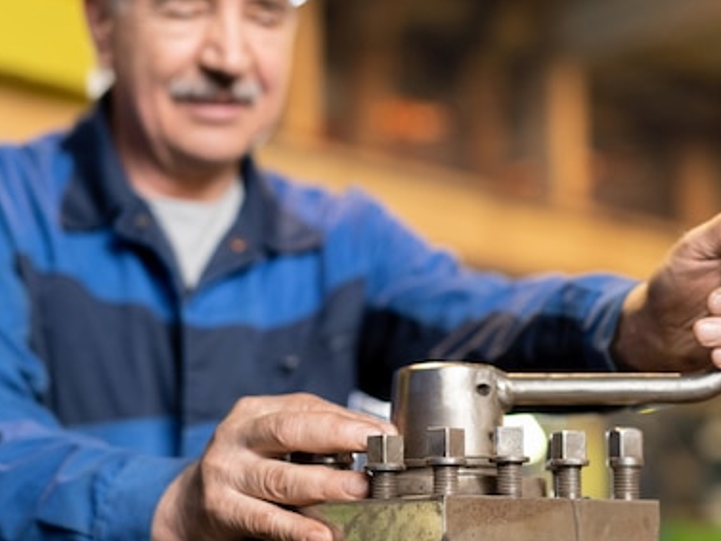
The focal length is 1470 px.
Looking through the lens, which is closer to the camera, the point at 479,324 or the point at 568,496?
the point at 568,496

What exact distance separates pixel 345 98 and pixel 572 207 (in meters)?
0.97

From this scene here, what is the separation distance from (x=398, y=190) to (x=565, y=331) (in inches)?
134

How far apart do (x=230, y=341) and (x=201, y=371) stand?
50mm

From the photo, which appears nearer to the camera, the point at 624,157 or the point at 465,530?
the point at 465,530

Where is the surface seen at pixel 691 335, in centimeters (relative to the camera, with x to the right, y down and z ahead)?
(28, 6, 126)

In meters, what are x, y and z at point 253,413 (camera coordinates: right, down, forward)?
(-0.07, 0.10, 0.99)

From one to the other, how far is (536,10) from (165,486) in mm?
4712

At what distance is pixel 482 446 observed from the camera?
97 cm

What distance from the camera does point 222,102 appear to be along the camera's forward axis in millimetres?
1616

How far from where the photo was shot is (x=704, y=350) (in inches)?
49.6

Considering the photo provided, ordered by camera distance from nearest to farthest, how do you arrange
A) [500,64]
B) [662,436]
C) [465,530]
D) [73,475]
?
[465,530] → [73,475] → [500,64] → [662,436]

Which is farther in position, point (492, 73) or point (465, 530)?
point (492, 73)

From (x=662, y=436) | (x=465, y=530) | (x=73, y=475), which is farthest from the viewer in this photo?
(x=662, y=436)

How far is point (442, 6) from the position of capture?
5.71 m

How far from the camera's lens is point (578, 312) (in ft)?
4.66

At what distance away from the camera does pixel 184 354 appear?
5.09ft

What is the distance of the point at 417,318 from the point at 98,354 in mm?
363

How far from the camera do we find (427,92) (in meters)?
5.84

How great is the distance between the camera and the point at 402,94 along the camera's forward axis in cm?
574

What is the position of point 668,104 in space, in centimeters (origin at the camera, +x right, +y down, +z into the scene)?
(119, -64, 567)

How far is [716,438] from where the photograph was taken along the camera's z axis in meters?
8.35

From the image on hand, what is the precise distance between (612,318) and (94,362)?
55cm
